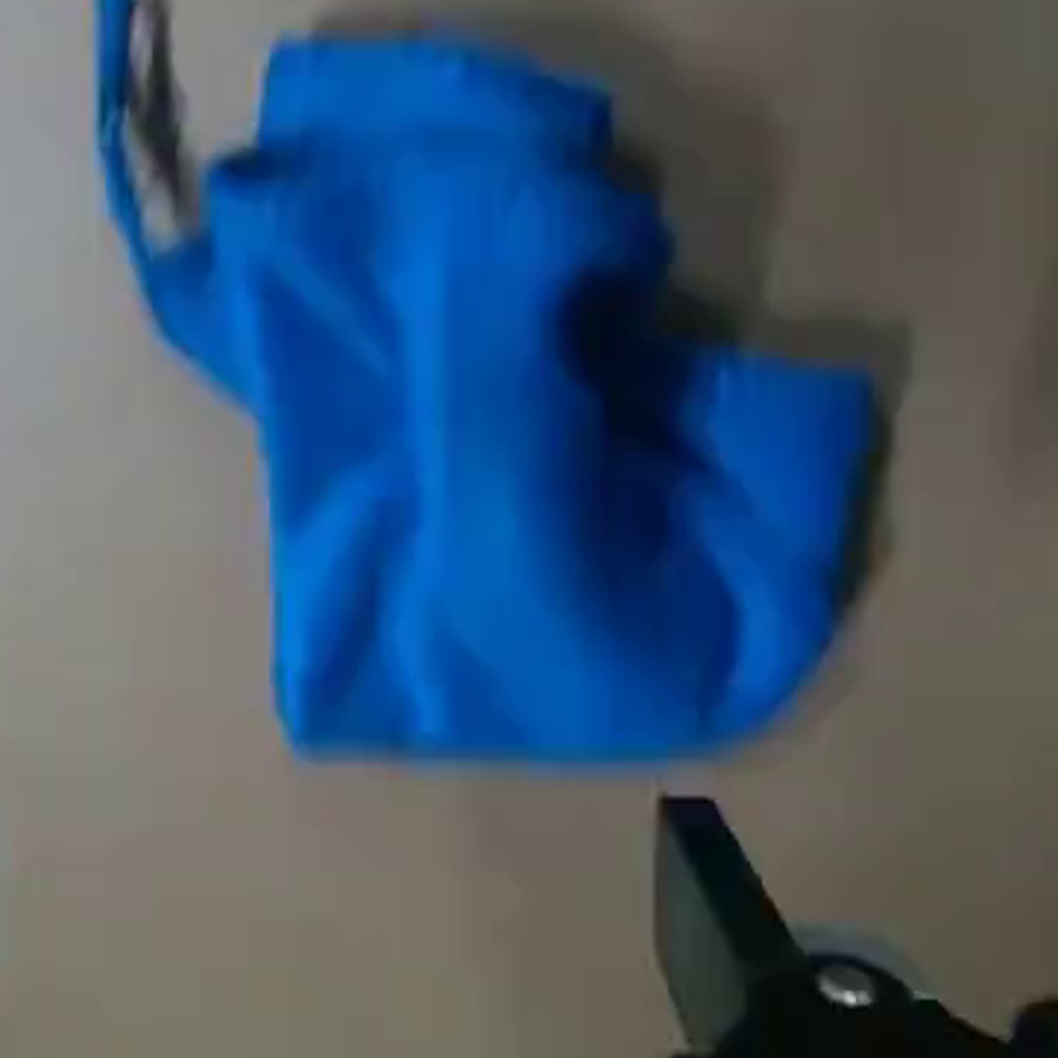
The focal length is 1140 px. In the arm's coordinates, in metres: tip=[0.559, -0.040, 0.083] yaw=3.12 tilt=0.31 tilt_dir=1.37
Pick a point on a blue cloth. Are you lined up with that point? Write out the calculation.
Blue cloth: at (558, 523)
Where the gripper would land: (363, 570)
Gap right in the picture ≈ 0.034 m
Gap up in the picture ≈ 0.021 m
Picture right, in the arm's axes = (cos(yaw), sin(yaw)) = (cos(3.12), sin(3.12)) = (-1.000, 0.022)
Picture up, in the arm's axes = (-sin(yaw), cos(yaw)) = (-0.022, -1.000)
Move = gap right × picture right + gap up × picture up = 0.034 × (-1.000, 0.022) + 0.021 × (-0.022, -1.000) = (-0.034, -0.020) m
Goal = tip + move = (0.559, -0.040) + (-0.034, -0.020) = (0.525, -0.060) m
Length of the move = √((-0.034)² + (-0.020)²) = 0.039 m
Lined up (within 0.02 m)? 0.039 ≥ 0.02, so no
